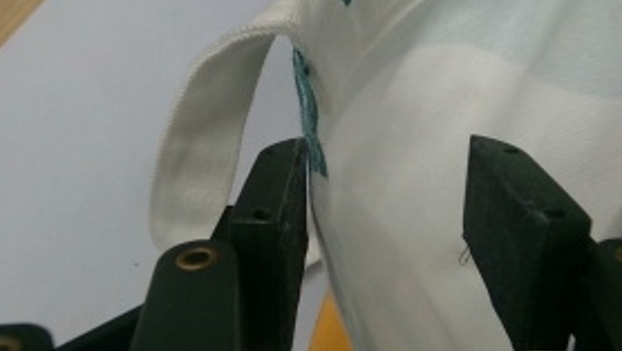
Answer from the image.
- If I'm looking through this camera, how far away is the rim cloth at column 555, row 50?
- 139 mm
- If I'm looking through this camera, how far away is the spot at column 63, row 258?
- 243 mm
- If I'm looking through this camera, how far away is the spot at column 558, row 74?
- 138 mm
